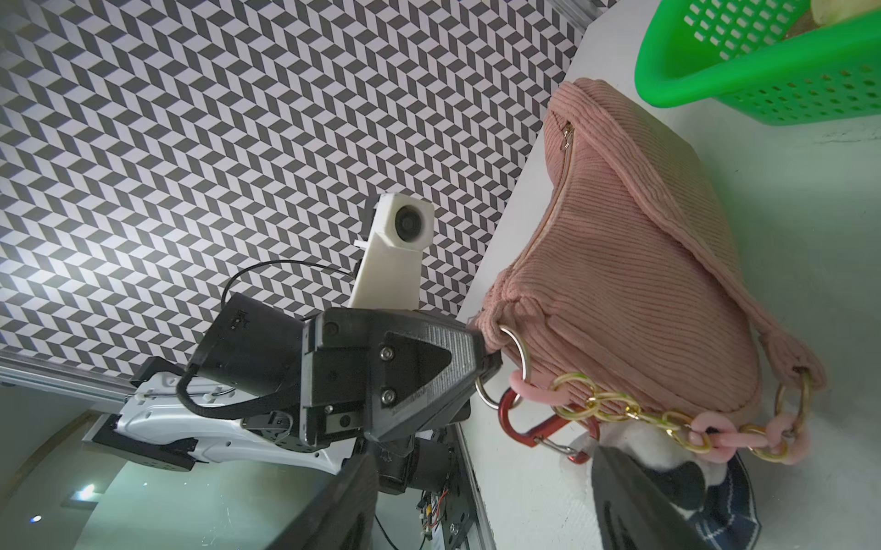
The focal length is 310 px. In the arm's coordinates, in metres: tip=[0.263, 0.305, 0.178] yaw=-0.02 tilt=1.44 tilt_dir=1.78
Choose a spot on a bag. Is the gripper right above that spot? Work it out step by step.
Bag: at (633, 294)
Spot straight below the gripper: (724, 527)
Offset right in the image ≈ 0.039 m, after correcting for the viewing angle (in raw pixels, the point is left of the landing spot)
Offset up in the image ≈ 0.075 m
Image right, in the arm's axes = (cos(yaw), sin(yaw)) = (cos(-0.02), sin(-0.02)) = (1.000, -0.020)
Image up, in the arm's axes = (-sin(yaw), cos(yaw)) = (0.020, 1.000)
Move = offset right · image right + offset up · image up = 0.039 · (1.000, -0.020) + 0.075 · (0.020, 1.000) = (0.041, 0.074) m
Target = tip + move = (0.263, 0.305) + (0.041, 0.074) = (0.304, 0.379) m
Length of the move = √(0.041² + 0.074²) = 0.085 m
Lined up (within 0.02 m)? 0.085 ≥ 0.02, so no
